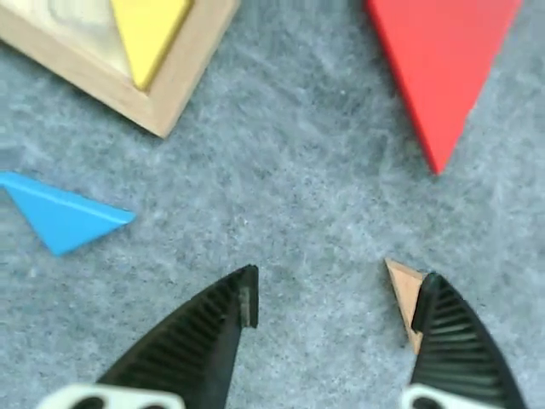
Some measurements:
<question>depth of the red triangle located at [442, 60]
1) 25 centimeters 2) 55 centimeters 3) 12 centimeters</question>
<answer>3</answer>
<question>depth of the surface at [2, 67]
1) 26 centimeters 2) 51 centimeters 3) 102 centimeters 4) 13 centimeters</question>
<answer>4</answer>
<question>depth of the surface at [466, 348]
1) 4 centimeters 2) 9 centimeters</question>
<answer>2</answer>
<question>depth of the surface at [183, 329]
1) 18 centimeters 2) 9 centimeters</question>
<answer>2</answer>
<question>depth of the surface at [152, 219]
1) 2 centimeters 2) 3 centimeters 3) 7 centimeters 4) 15 centimeters</question>
<answer>4</answer>
<question>depth of the surface at [169, 46]
1) 6 centimeters 2) 12 centimeters</question>
<answer>2</answer>
<question>Does the surface at [263, 68] sit beyond the 20 centimeters mark from the camera?
1) No 2) Yes</question>
<answer>1</answer>
<question>Measure the straight-line distance from the red triangle located at [442, 60] to the surface at [365, 321].
1) 16 centimeters 2) 7 centimeters 3) 11 centimeters 4) 5 centimeters</question>
<answer>3</answer>
